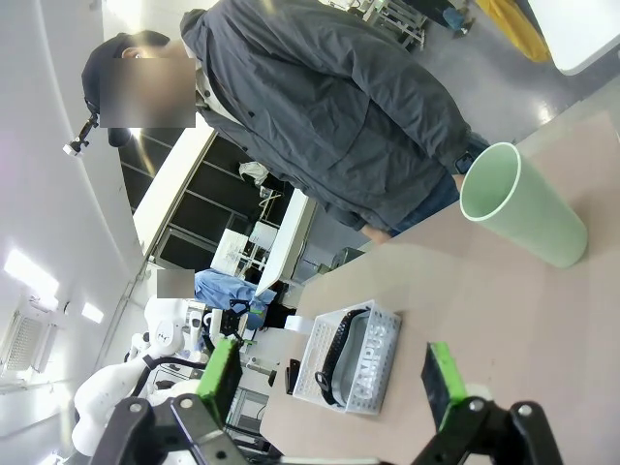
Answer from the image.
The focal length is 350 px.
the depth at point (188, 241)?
About 5.415 meters from the camera.
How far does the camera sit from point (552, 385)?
Estimated at 0.305 meters.
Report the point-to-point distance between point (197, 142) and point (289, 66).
They're about 4.908 meters apart.
